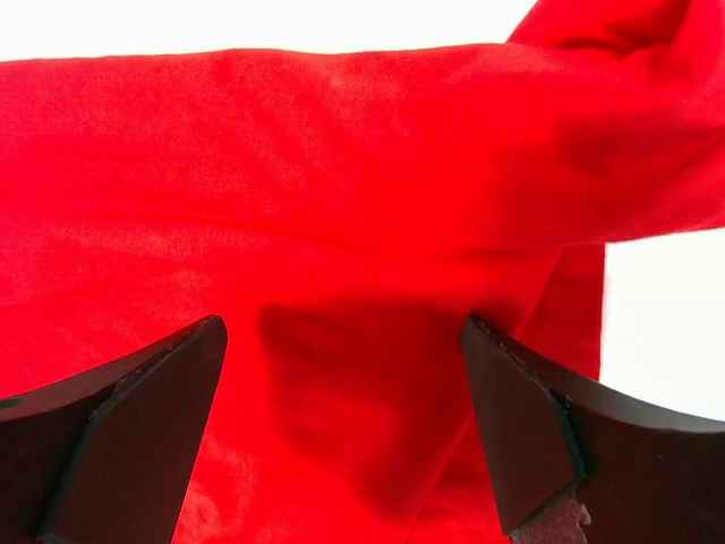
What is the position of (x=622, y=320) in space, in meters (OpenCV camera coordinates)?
(0.081, 0.013, 0.138)

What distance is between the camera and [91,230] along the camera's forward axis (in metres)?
0.159

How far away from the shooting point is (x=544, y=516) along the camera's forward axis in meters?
0.086

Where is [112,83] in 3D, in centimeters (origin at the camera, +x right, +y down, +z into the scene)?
(-8.3, -6.5, 14.5)

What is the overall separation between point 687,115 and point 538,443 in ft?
0.281

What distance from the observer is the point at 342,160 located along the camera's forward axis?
0.129 meters

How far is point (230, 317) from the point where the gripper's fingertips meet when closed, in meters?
0.044

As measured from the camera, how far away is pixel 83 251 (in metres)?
0.162

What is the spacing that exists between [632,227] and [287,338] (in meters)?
0.115

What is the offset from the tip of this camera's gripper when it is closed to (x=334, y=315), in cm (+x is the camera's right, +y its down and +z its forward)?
(-0.3, -0.4, 0.3)

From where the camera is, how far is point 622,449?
6.1 centimetres

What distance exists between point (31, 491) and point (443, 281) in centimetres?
11.0

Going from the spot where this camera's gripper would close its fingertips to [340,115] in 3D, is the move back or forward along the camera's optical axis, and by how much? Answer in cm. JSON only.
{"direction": "back", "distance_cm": 2.2}

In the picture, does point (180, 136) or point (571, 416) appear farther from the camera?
point (180, 136)

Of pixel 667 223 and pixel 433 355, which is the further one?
pixel 433 355

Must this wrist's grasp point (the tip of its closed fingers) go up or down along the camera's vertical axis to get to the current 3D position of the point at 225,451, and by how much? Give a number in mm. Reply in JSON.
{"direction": "down", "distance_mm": 49}

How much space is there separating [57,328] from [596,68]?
0.206m

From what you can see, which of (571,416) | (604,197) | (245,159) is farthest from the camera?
(245,159)

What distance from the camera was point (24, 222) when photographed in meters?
0.163

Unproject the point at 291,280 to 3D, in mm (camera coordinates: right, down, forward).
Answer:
(-24, 1, 150)

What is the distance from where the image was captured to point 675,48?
107 mm

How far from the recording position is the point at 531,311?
0.139m

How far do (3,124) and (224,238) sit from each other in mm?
87

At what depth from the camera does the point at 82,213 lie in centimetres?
15.7

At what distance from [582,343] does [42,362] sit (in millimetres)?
204

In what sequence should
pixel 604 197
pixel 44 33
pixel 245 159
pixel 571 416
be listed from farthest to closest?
pixel 44 33
pixel 245 159
pixel 604 197
pixel 571 416

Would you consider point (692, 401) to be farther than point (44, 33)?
No
